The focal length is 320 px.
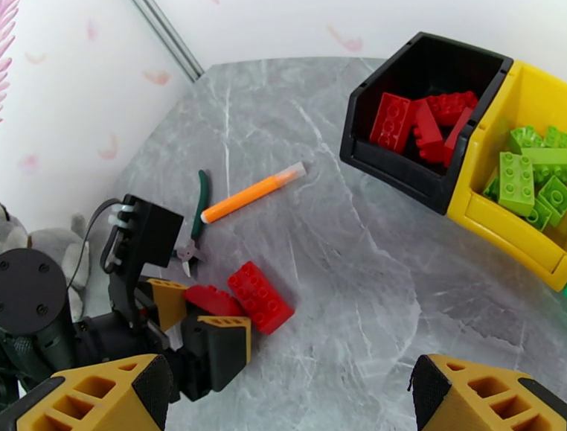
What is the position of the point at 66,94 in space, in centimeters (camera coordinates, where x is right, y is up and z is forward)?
(-43.3, 24.1, 46.9)

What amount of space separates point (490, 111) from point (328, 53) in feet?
1.10

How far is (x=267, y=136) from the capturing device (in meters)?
0.41

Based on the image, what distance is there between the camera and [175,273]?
35.1cm

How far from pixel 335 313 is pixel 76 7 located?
0.70 m

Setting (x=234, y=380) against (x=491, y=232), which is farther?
(x=234, y=380)

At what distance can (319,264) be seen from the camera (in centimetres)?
28.4

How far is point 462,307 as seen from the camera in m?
0.21

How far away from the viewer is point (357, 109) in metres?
0.27

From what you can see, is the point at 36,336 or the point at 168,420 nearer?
the point at 36,336

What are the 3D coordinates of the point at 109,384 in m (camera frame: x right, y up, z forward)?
(-0.048, -0.046, 0.066)

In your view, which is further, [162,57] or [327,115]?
[162,57]

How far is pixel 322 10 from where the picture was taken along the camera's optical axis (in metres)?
0.39

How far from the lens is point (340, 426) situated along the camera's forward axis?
198mm

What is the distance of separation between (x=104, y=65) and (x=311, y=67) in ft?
1.40

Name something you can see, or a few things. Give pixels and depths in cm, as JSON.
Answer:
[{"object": "black bin", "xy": [392, 164], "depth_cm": 26.0}, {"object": "table", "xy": [369, 275], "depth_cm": 25.9}]

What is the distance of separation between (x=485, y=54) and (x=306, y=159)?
241mm

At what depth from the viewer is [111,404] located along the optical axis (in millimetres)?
55
